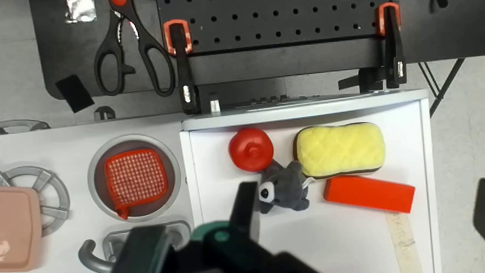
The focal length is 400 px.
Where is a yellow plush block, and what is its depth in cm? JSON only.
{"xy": [334, 149], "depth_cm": 36.0}
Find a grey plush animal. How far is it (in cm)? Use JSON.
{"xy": [284, 181], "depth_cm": 35.3}
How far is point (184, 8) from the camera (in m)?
0.474
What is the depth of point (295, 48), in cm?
51.8
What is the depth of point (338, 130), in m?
0.365
